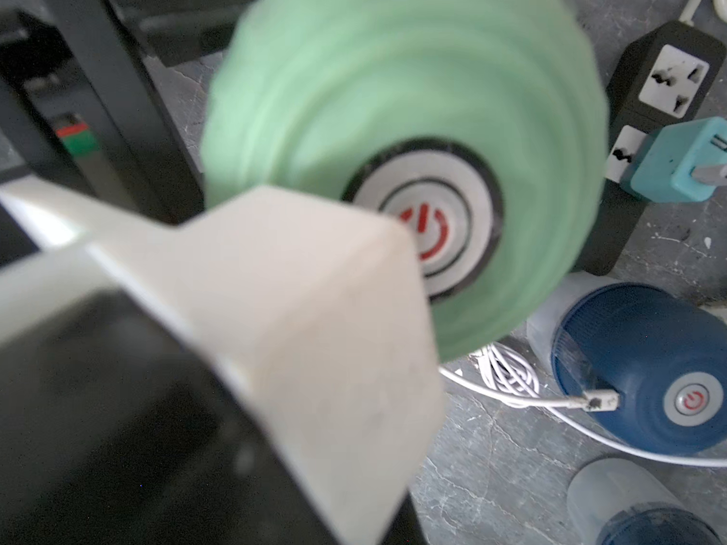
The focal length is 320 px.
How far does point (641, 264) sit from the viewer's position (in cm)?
26.2

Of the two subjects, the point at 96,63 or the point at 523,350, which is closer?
the point at 96,63

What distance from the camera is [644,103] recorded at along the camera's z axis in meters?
0.212

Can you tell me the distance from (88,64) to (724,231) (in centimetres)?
39.6

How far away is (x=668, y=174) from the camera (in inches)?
7.24

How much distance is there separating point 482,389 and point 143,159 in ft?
0.928

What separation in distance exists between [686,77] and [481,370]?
9.66 inches

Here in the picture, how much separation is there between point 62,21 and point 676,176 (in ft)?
0.872

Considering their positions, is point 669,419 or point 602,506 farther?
point 602,506

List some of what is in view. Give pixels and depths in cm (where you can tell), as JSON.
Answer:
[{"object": "silver button", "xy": [459, 219]}, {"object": "teal adapter", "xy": [680, 159], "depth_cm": 17.9}, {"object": "black power strip", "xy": [649, 59], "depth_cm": 20.7}, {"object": "white cable plug", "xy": [596, 400]}]

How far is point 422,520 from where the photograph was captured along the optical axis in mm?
327

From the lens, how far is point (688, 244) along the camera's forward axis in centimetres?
25.6

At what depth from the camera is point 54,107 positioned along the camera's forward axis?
0.235 ft

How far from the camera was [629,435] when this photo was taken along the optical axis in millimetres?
176

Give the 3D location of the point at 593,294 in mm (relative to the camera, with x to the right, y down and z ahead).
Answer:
(152, 14, 207)

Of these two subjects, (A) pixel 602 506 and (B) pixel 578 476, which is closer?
(A) pixel 602 506

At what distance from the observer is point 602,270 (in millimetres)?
235

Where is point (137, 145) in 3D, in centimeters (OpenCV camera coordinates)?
(-5.0, -2.6, 7.4)
